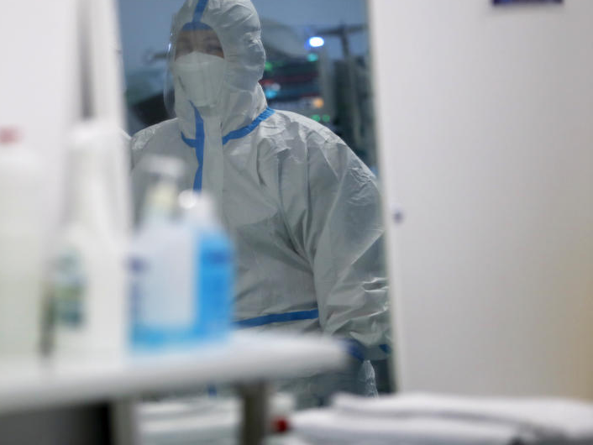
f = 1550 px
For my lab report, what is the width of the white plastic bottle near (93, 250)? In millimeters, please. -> around 68mm
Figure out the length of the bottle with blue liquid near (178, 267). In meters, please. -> around 0.203m
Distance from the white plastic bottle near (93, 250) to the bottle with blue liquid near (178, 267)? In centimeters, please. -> around 9.4cm
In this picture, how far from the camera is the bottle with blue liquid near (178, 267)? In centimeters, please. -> around 166.6cm
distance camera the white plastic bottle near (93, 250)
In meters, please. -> around 1.647m
